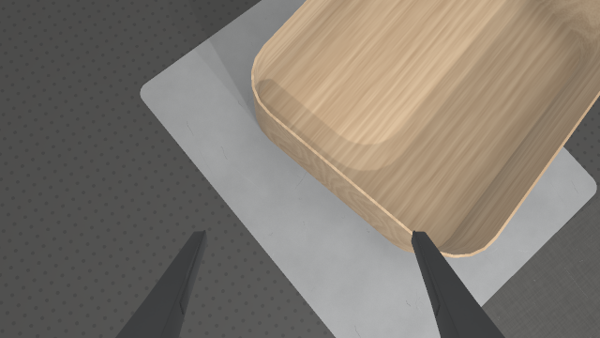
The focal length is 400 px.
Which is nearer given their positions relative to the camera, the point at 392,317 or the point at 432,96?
the point at 392,317

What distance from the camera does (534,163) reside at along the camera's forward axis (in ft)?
1.110

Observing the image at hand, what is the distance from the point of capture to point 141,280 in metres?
0.360

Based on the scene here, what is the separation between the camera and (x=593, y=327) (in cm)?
107.9

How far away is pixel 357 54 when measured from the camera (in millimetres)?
408

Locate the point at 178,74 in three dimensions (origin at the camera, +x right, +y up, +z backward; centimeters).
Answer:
(-12.1, 9.4, -39.4)

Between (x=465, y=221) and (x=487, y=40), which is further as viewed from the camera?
(x=487, y=40)

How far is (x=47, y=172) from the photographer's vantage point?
0.371 meters

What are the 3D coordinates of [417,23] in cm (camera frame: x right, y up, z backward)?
(12.4, 15.4, -41.9)

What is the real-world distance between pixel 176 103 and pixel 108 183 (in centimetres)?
9.9

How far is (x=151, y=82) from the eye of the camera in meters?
0.391

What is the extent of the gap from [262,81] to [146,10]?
5.83 inches

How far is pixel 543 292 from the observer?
1086 mm

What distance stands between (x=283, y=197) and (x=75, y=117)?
8.45 inches

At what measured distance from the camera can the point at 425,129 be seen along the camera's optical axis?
399 mm

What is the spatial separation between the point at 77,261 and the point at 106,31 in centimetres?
22.6

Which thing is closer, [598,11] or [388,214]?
[388,214]
